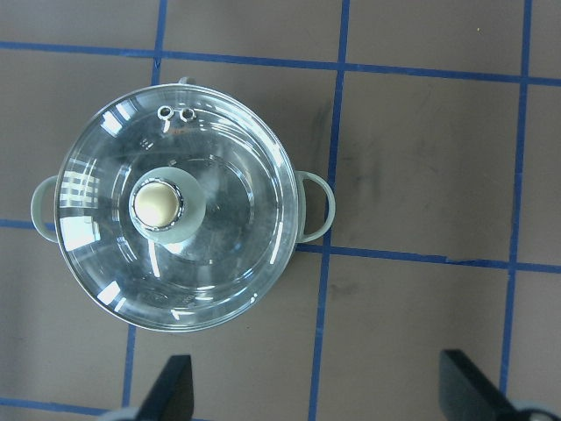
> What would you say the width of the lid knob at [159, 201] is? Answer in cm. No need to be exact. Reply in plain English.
The physical width of the lid knob at [159, 201] comes out to 4cm.
